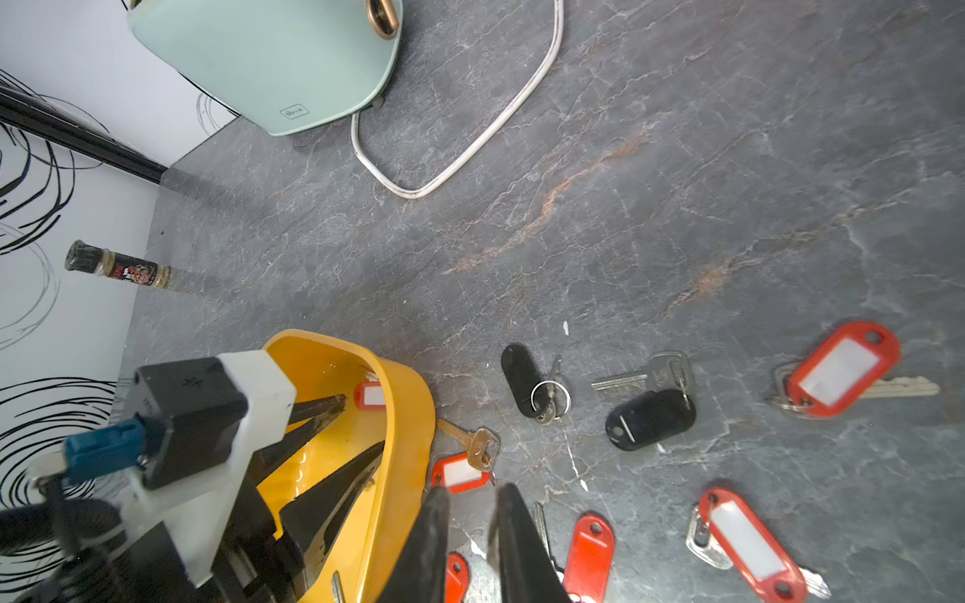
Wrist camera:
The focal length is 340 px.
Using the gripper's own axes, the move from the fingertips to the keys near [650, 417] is 100 millimetres to the right, 54 millimetres down and 82 millimetres forward.
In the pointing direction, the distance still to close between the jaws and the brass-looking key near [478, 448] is 107 millimetres.
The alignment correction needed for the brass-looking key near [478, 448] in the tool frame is 3 millimetres to the right and 107 millimetres down.
